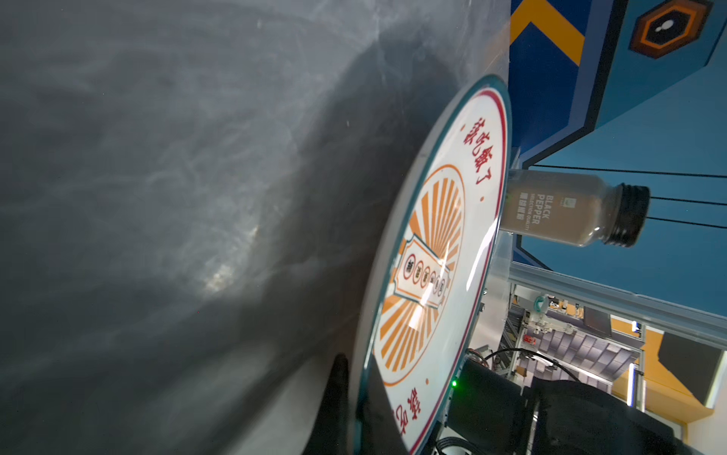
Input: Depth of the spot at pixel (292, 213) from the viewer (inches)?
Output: Roughly 3.1in
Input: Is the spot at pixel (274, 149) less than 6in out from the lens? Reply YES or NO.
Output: YES
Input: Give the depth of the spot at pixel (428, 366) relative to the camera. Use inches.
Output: Roughly 7.0in
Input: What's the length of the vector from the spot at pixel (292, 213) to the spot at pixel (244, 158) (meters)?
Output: Roughly 0.021m
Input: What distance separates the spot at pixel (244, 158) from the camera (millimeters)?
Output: Roughly 63mm
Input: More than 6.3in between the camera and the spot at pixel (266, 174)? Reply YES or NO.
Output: NO
